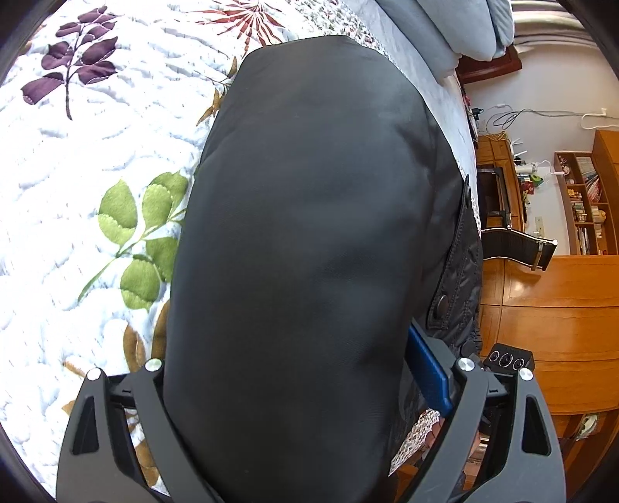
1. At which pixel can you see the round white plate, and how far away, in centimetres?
No round white plate visible.
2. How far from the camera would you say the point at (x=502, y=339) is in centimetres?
115.6 centimeters.
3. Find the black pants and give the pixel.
(x=309, y=232)
